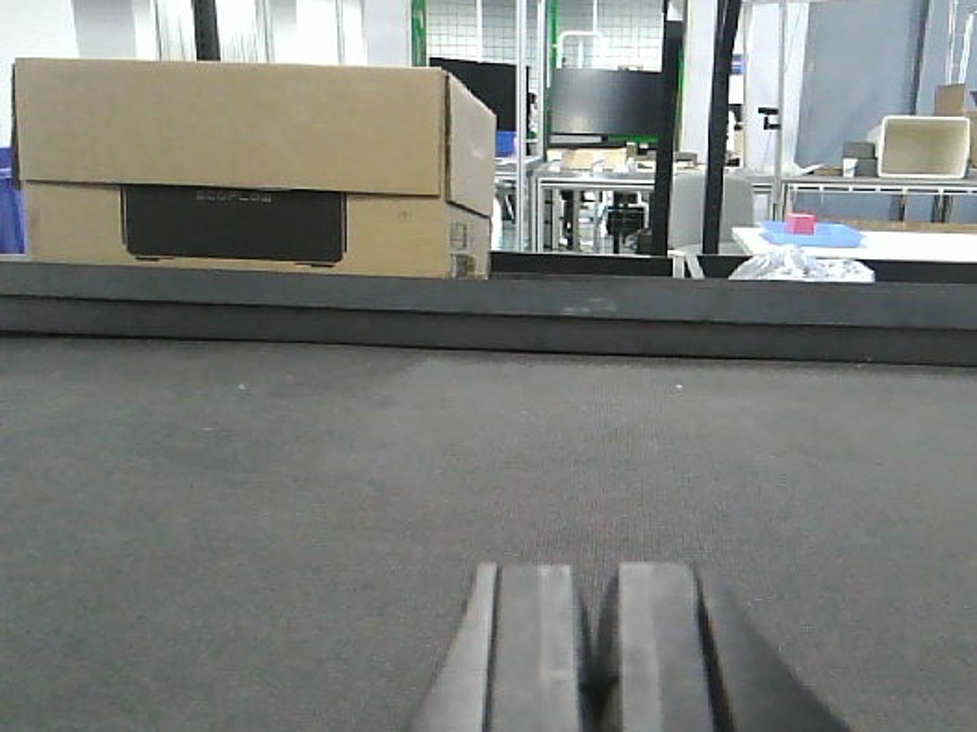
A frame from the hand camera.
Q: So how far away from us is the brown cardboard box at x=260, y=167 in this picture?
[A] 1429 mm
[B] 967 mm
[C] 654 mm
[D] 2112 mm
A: [B]
